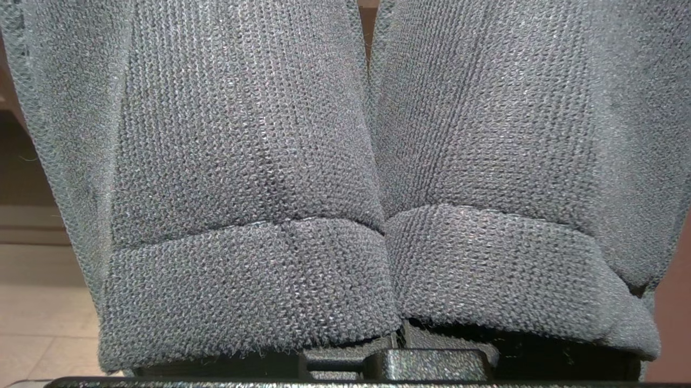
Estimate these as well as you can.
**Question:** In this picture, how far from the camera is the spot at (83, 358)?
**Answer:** 28.7 in

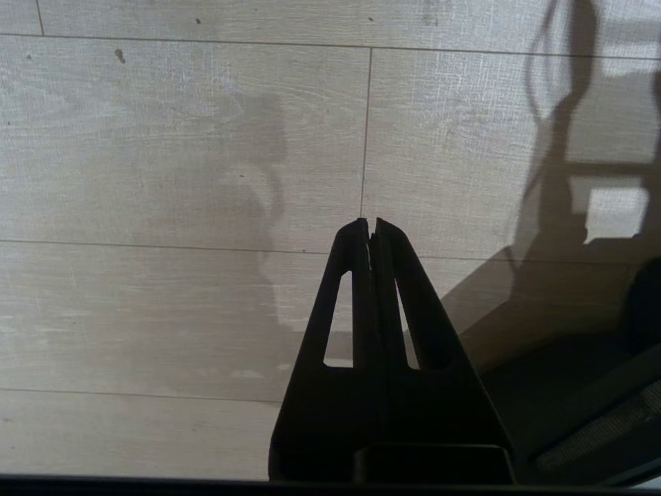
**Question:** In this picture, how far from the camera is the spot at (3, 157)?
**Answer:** 17.1 in

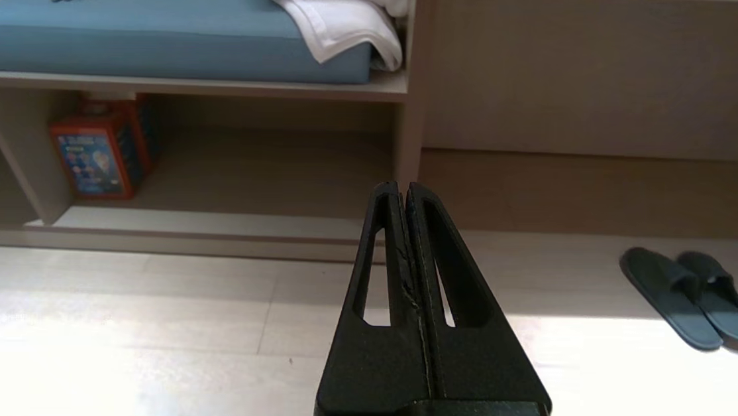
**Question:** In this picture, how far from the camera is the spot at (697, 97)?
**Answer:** 49.6 in

